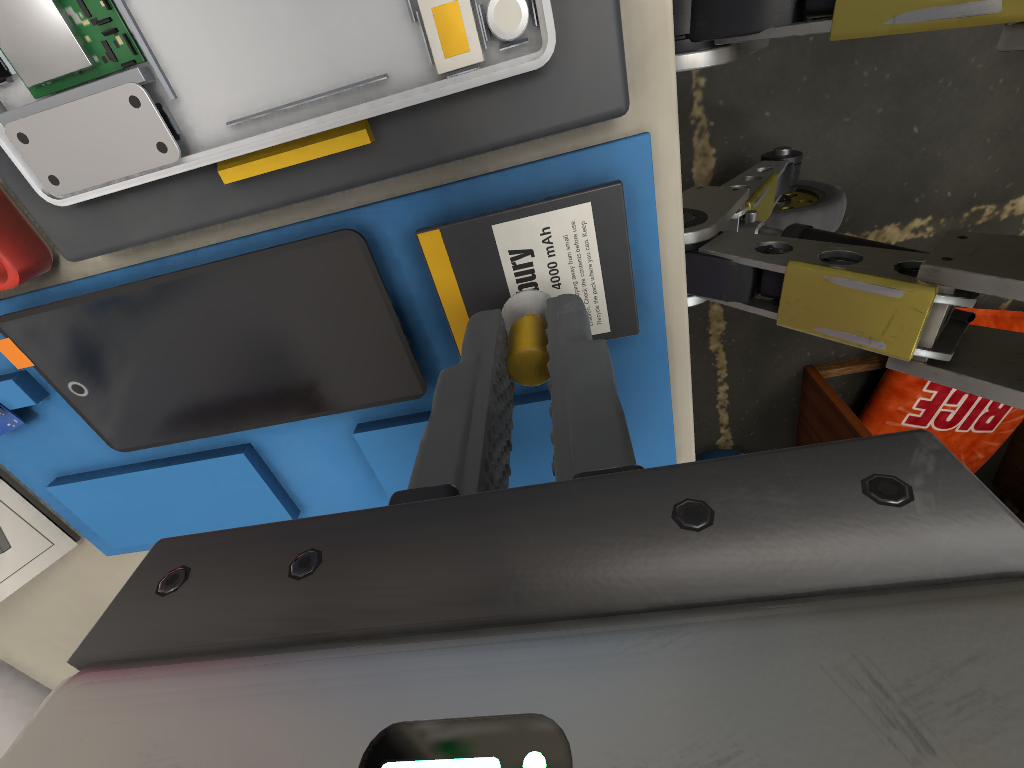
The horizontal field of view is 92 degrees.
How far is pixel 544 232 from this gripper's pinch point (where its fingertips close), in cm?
4.0

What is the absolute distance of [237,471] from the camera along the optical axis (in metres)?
0.248

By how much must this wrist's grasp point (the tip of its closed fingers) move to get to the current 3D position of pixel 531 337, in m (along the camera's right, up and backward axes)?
(0.000, -0.003, 0.015)

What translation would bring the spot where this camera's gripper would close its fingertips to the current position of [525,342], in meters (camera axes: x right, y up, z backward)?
(-0.002, -0.005, 0.017)

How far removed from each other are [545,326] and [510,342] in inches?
0.48

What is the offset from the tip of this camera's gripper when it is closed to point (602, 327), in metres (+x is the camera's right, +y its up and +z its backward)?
(0.029, 0.005, -0.037)

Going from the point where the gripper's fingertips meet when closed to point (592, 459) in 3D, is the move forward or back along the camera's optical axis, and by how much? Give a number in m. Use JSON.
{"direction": "back", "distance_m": 0.066}

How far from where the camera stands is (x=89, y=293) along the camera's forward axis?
0.629ft

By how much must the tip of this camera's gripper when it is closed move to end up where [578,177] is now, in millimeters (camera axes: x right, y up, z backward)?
(17, 55, -18)

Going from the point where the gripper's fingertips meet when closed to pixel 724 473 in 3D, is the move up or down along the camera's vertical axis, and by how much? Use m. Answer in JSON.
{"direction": "down", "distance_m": 0.028}

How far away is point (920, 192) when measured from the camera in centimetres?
91.7

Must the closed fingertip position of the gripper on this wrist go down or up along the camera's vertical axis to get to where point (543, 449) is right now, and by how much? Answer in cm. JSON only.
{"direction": "down", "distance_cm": 4.7}

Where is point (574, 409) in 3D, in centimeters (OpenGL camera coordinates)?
(1.2, -0.5, -9.8)

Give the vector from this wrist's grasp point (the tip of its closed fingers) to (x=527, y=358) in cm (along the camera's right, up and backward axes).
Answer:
(-0.1, -0.9, 1.7)

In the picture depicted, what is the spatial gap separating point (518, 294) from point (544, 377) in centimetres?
3.2

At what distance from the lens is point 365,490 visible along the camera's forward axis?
26.5cm

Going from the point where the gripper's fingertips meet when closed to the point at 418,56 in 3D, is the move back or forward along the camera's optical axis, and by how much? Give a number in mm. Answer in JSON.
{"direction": "back", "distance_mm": 18}

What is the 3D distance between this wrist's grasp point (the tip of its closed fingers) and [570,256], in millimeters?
39

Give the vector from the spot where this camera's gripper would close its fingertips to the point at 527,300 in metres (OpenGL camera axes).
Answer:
(-0.001, 0.010, -0.003)
